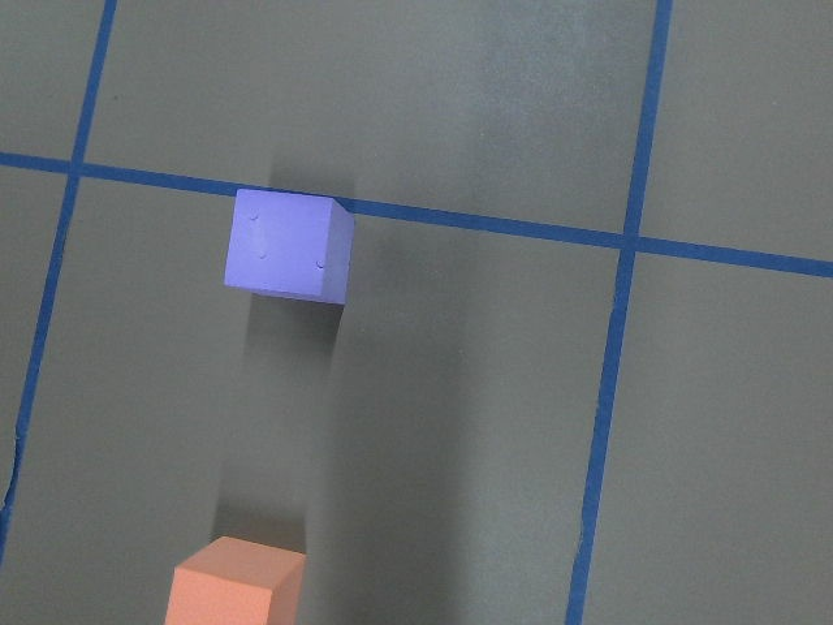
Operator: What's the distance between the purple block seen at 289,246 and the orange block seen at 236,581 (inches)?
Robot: Roughly 7.7 inches.
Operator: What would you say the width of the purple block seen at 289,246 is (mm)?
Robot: I'd say 79 millimetres.
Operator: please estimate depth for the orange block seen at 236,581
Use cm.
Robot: 34.5 centimetres or so.
